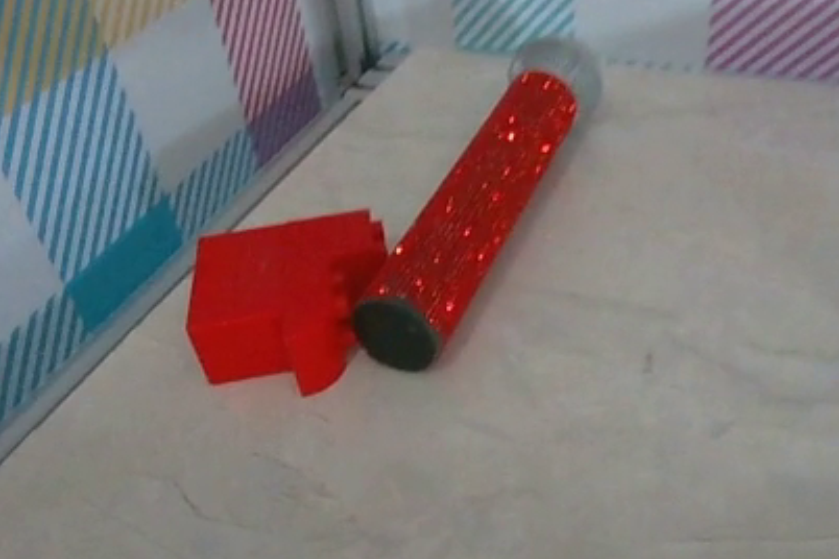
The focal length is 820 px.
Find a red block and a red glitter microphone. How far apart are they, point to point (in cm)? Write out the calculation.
Red block: at (278, 288), depth ≈ 32.5 cm
Red glitter microphone: at (408, 316), depth ≈ 30.8 cm
Gap across the image ≈ 5.4 cm
Depth gap = 32.5 − 30.8 = 1.7 cm
Total distance = √(gap across the image² + depth gap²) = √(5.4² + 1.7²) = 5.7 cm
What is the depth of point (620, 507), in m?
0.275
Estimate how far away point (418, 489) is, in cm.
28.8
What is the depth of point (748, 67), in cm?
51.1
